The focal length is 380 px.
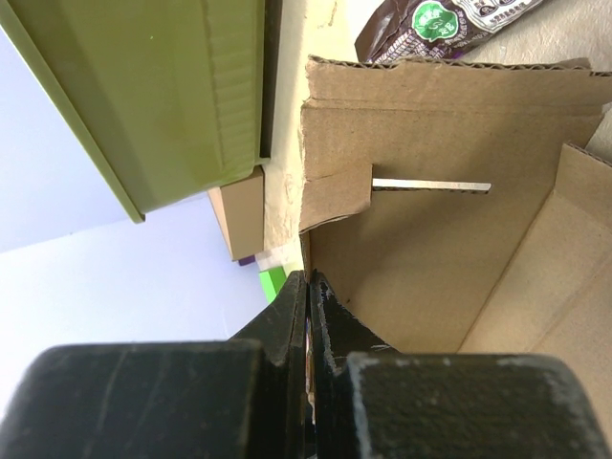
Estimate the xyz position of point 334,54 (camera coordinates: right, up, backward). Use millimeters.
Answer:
(13, 109, -226)

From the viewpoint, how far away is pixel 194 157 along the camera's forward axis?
1.200 ft

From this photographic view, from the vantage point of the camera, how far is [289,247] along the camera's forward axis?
0.514 m

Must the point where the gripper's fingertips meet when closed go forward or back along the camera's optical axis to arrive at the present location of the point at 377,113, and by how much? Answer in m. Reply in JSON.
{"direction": "back", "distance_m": 0.053}

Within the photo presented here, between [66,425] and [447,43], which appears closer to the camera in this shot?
[66,425]

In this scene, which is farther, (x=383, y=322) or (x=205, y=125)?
(x=205, y=125)

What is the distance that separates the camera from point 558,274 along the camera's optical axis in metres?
0.121

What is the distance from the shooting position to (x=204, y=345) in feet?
0.112

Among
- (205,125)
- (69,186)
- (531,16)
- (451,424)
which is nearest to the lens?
(451,424)

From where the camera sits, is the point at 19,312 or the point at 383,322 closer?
the point at 383,322

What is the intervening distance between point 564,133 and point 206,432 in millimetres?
114

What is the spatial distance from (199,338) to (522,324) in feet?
2.557

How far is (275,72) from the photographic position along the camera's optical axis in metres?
0.336

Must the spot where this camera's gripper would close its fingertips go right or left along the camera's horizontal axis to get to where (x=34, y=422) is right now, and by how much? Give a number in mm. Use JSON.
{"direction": "left", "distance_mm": 21}

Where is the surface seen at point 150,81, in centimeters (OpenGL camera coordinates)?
(-11.7, 11.0, -26.8)

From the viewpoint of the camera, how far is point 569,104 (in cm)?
9.6

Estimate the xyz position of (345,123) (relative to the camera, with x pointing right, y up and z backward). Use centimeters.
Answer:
(0.8, 2.9, -9.8)

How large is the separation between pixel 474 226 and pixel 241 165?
33.4cm

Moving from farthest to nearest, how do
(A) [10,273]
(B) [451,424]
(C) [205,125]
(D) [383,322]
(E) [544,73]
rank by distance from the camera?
(A) [10,273], (C) [205,125], (D) [383,322], (E) [544,73], (B) [451,424]

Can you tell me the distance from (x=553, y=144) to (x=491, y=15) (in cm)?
4.0

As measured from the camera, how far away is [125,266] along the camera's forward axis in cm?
87.7

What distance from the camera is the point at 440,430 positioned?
2.9 cm

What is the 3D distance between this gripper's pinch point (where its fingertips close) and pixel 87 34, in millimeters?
202

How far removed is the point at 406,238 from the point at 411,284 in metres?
0.025

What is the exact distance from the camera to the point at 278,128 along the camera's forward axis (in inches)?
14.98

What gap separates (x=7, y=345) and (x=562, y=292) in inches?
38.87

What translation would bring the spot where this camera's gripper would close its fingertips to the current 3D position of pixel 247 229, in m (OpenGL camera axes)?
(-0.108, 0.028, -0.473)
